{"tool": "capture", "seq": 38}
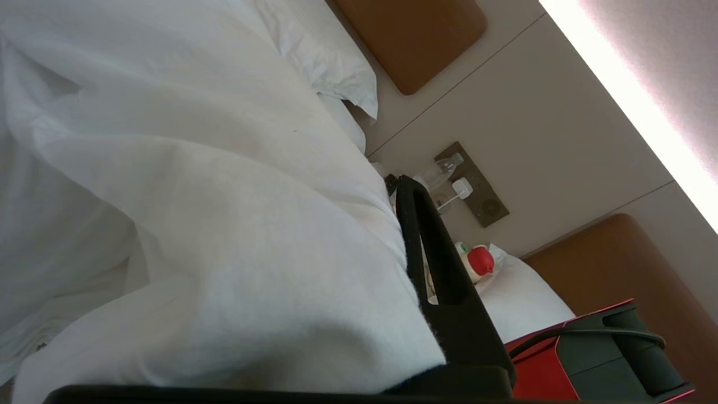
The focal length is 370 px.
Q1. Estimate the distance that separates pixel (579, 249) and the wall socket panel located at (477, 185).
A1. That's roughly 31.6 centimetres.

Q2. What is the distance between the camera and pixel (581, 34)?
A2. Roughly 88.4 centimetres from the viewpoint.

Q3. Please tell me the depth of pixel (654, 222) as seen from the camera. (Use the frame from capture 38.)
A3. Around 89.6 centimetres.

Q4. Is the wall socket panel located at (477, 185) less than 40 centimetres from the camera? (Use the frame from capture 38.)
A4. no

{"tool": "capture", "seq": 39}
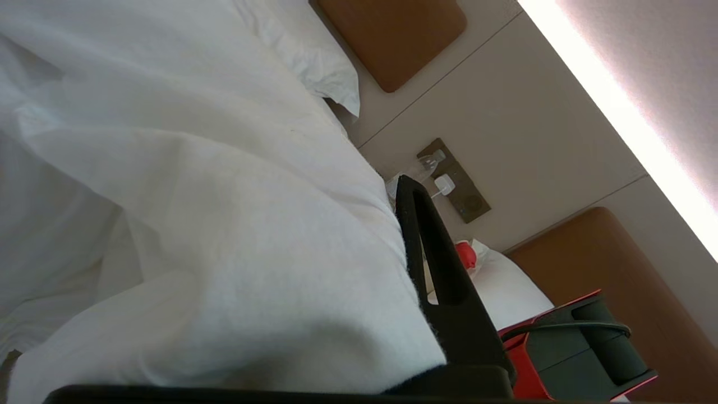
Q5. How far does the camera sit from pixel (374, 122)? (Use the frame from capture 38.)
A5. The depth is 121.7 centimetres.

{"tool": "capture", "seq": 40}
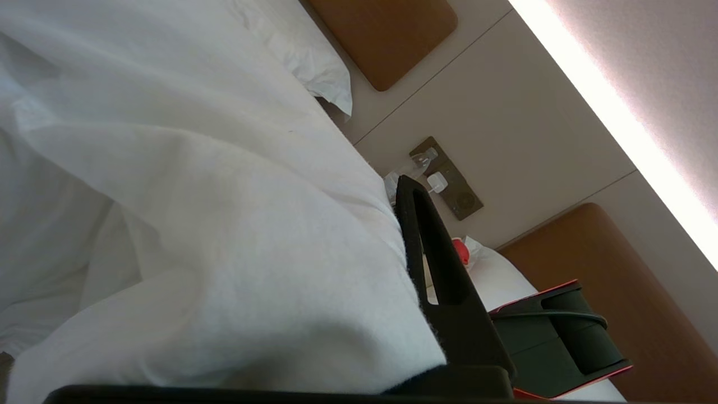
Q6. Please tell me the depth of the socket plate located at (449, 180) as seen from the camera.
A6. Close to 113.1 centimetres.

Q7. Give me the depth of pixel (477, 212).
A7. 111.7 centimetres or so.

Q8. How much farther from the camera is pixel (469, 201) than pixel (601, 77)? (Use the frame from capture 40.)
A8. Close to 18.5 centimetres.

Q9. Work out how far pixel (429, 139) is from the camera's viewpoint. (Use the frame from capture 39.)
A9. It's 112.6 centimetres away.

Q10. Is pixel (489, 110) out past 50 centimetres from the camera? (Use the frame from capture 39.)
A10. yes

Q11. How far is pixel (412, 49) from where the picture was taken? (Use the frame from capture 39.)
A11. Estimated at 106.7 centimetres.

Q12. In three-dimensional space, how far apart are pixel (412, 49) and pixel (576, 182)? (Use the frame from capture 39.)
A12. That's roughly 58.6 centimetres.

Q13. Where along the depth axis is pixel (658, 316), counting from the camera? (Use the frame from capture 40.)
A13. Roughly 91.9 centimetres from the viewpoint.

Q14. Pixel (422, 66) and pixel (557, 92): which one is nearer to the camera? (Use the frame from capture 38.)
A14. Pixel (557, 92) is nearer the lens.

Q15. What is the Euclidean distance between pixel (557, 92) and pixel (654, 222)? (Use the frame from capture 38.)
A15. About 40.1 centimetres, straight-line.

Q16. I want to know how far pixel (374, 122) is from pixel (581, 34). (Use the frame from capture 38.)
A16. The distance is about 60.8 centimetres.

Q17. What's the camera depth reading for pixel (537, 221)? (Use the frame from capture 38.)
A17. Looks like 103.3 centimetres.

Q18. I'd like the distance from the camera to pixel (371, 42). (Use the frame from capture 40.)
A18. 112.6 centimetres, roughly.

